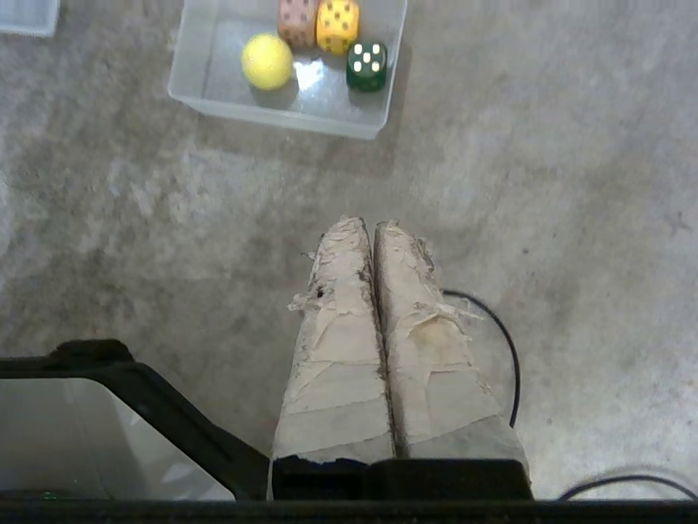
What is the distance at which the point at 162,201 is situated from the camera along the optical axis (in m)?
0.64

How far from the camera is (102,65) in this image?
646mm

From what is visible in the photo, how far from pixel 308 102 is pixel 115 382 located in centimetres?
43.0

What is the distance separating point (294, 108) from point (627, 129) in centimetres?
43.8

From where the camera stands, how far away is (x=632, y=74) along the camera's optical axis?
0.63 metres

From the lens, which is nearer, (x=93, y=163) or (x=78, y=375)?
(x=78, y=375)

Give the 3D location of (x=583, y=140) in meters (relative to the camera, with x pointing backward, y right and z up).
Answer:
(-0.624, 0.304, 0.158)

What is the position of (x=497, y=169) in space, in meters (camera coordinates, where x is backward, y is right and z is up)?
(-0.625, 0.193, 0.121)

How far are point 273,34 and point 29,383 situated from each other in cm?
51.7

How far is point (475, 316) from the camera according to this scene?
2.018 ft

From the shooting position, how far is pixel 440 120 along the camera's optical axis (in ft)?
2.07

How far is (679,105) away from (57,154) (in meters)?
0.84

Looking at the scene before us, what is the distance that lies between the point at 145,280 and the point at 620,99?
2.217 ft

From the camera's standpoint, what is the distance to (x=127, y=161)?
2.098 ft

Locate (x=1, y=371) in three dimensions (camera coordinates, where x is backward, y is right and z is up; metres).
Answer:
(-0.380, -0.292, -0.092)

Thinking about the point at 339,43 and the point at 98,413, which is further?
the point at 339,43

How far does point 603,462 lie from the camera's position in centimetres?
60.9

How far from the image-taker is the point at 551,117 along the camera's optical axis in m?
0.63

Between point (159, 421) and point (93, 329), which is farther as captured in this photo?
point (93, 329)

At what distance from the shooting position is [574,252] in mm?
618

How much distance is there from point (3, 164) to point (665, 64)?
90.8cm
